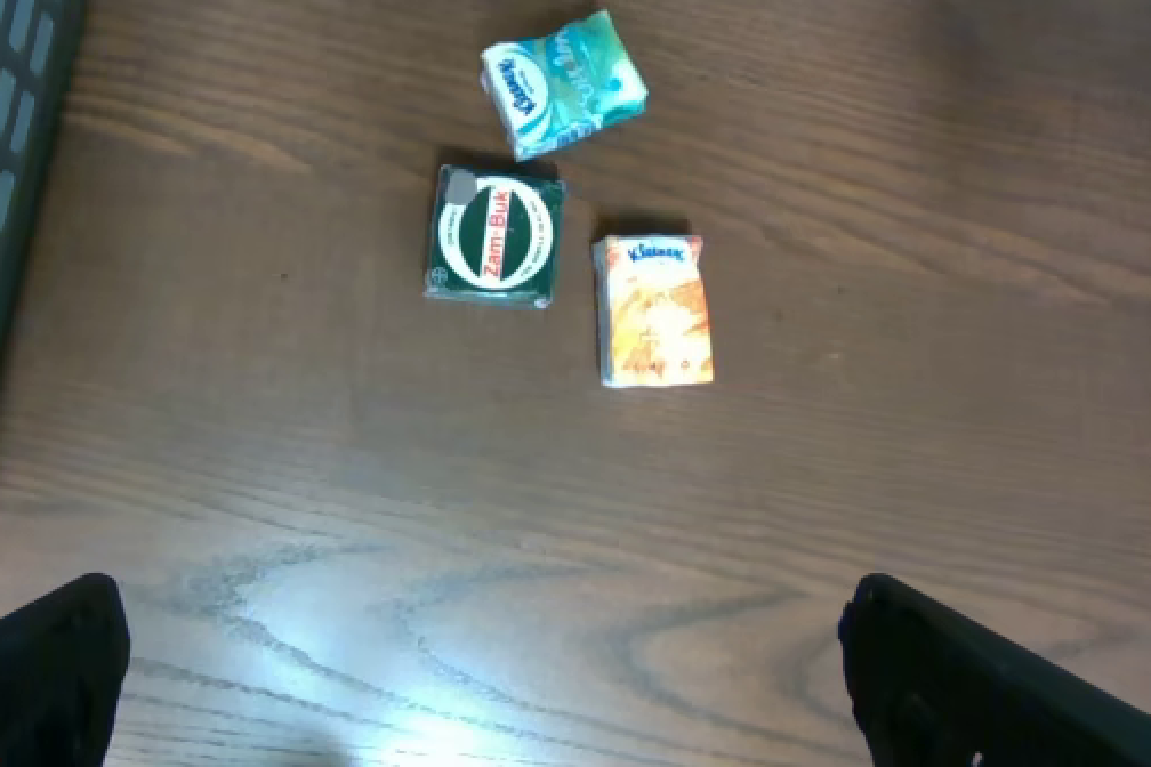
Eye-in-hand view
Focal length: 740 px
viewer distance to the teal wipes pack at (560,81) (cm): 35.7
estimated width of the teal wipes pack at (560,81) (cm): 6.8
